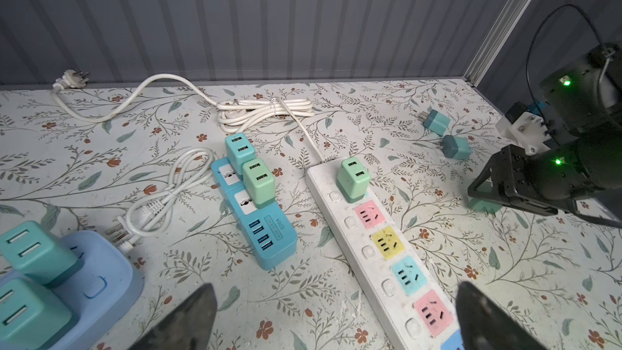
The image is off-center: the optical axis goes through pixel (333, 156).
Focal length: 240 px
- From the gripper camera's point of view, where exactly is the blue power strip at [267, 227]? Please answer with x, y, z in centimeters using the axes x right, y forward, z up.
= (-8.4, 29.4, -7.9)
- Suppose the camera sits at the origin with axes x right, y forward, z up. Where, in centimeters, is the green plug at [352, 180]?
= (2.2, 31.0, -2.6)
